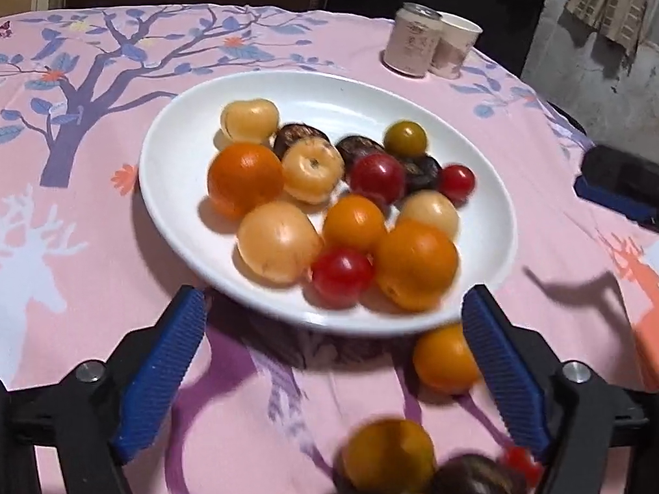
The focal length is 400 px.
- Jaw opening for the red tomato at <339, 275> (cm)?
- 2.8 cm.
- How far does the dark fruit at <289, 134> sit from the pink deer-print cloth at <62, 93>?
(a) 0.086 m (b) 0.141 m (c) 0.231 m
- (c) 0.231 m
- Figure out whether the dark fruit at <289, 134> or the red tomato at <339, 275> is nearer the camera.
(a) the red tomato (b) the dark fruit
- (a) the red tomato
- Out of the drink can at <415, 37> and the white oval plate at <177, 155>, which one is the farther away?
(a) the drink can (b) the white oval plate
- (a) the drink can
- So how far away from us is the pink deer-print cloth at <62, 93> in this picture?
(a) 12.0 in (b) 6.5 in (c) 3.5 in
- (a) 12.0 in
